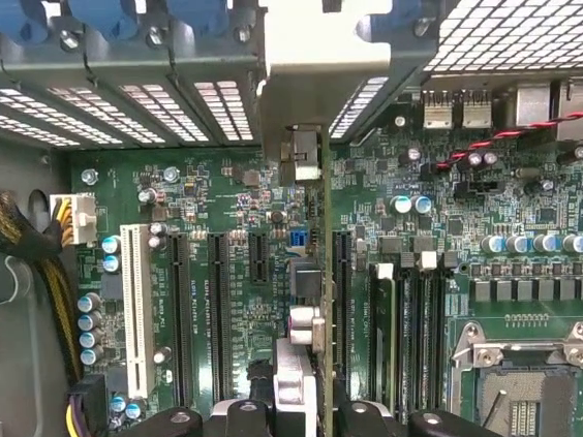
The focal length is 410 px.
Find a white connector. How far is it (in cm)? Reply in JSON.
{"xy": [83, 204], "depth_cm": 19.3}
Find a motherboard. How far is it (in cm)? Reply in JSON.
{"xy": [467, 283], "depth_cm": 20.7}
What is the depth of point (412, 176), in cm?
20.3
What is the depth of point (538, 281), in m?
0.200
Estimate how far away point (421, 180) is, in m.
0.203
